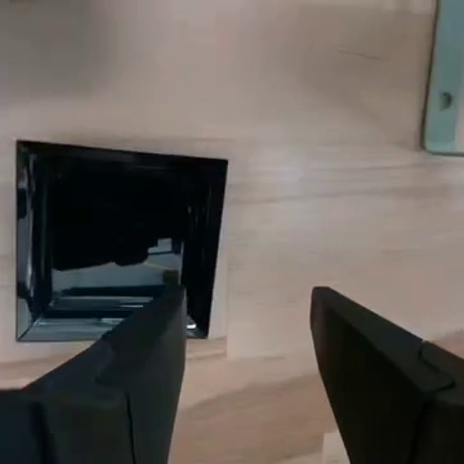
**Question:** To center the gripper on the square glossy black mini plate at (119, 208), go left or right?
**Answer:** left

